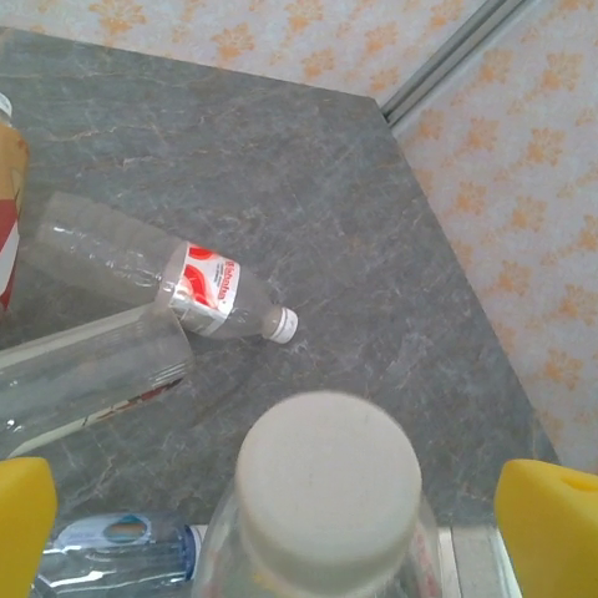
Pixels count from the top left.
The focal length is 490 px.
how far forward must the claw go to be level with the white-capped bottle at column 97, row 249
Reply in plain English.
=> That'd be 10.2 inches.
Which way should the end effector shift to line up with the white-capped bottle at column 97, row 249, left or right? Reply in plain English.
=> I'd say left.
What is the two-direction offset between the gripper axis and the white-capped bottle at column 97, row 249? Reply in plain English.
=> Move 5.0 inches left and 1.9 inches down.
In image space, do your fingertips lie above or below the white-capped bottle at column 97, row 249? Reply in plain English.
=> In the camera image, the fingertips are below the white-capped bottle at column 97, row 249.
